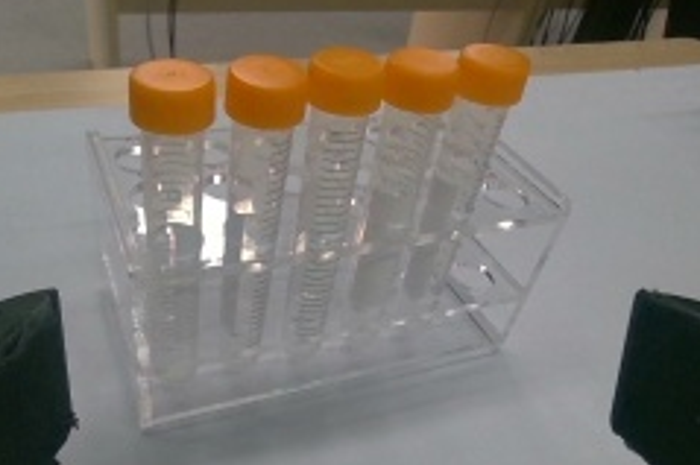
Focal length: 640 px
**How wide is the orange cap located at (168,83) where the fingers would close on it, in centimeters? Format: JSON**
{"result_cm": 2.0}

